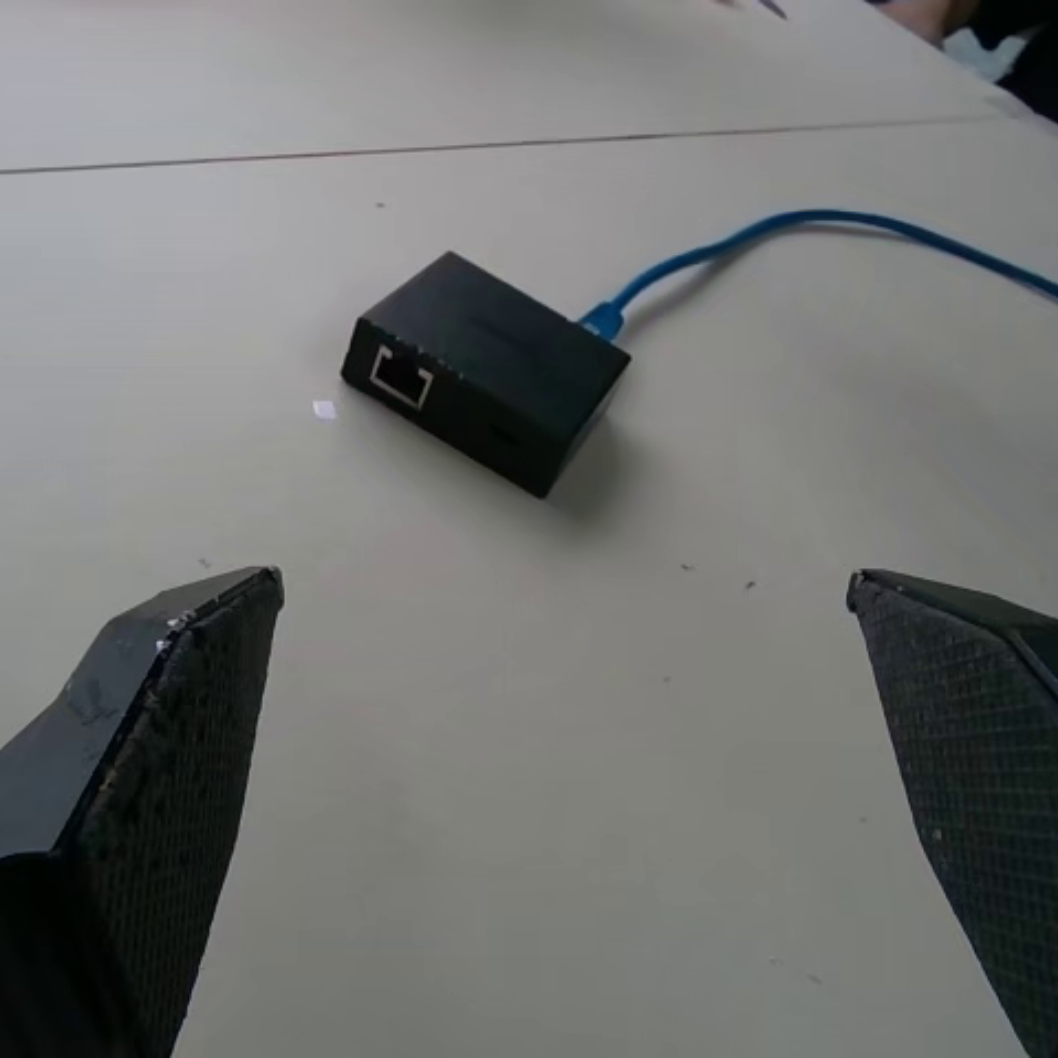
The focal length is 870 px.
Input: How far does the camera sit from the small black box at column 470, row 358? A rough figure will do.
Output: approximately 20 centimeters
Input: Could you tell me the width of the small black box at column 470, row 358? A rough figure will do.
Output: approximately 6 centimeters
